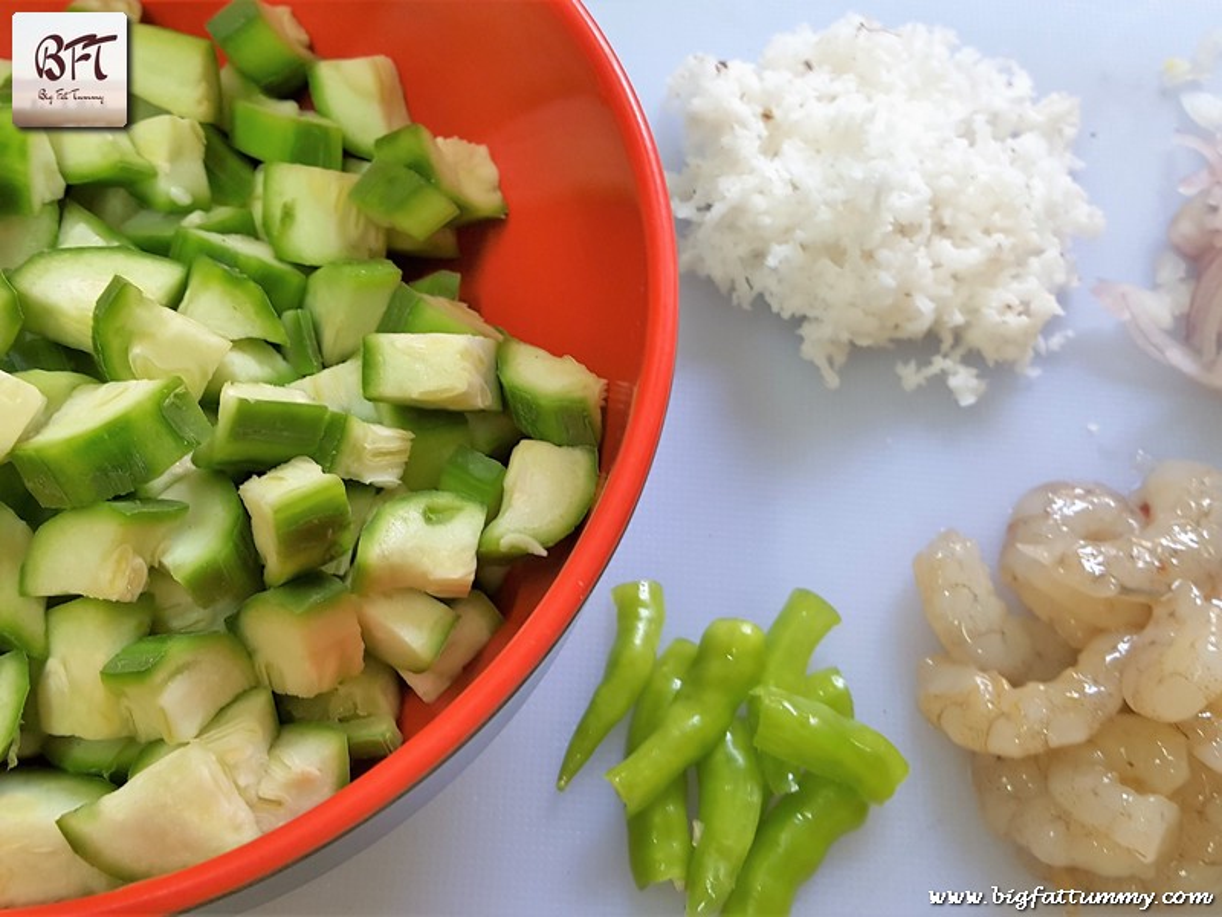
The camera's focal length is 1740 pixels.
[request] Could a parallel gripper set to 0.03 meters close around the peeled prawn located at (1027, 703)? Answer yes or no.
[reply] Yes
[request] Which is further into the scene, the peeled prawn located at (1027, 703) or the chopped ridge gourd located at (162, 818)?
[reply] The peeled prawn
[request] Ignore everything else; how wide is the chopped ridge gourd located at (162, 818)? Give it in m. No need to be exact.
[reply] 0.02 meters
